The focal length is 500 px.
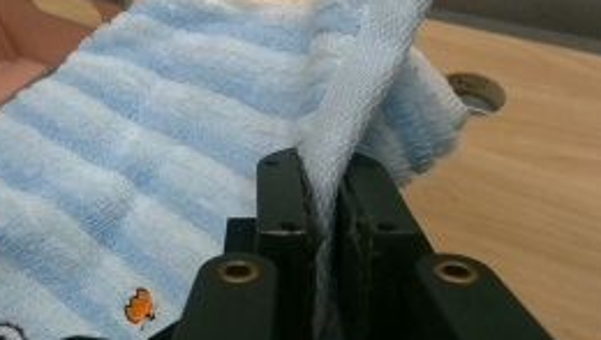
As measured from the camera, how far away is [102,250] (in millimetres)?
126

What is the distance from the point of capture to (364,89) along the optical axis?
0.321 ft

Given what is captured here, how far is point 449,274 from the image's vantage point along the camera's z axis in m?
0.072

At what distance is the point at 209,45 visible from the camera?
0.174m

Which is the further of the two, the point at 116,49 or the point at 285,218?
the point at 116,49

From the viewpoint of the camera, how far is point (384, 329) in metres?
0.078

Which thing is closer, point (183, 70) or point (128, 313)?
point (128, 313)

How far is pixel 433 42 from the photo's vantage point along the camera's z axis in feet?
1.336

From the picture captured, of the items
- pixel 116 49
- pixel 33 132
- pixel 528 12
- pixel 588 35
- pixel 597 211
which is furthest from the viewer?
pixel 528 12

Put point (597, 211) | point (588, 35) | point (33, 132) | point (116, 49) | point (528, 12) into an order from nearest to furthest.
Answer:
1. point (33, 132)
2. point (116, 49)
3. point (597, 211)
4. point (588, 35)
5. point (528, 12)

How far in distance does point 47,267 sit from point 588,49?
151.4cm

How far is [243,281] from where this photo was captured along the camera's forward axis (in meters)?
0.068

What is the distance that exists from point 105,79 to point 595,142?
0.968 ft

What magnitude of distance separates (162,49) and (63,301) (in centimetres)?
9.5

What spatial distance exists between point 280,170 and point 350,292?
27 millimetres

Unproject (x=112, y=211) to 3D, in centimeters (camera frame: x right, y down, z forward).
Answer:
(-5.0, 1.1, 13.1)

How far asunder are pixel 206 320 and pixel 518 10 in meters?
1.644

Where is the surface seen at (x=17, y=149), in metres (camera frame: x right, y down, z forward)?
(-0.085, -0.006, 0.146)

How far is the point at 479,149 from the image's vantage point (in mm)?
323

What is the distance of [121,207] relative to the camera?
0.133 m

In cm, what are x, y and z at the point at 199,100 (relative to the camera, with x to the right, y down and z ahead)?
(-3.3, -2.3, 16.2)

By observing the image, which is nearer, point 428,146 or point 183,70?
point 428,146

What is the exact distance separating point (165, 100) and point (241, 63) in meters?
0.028
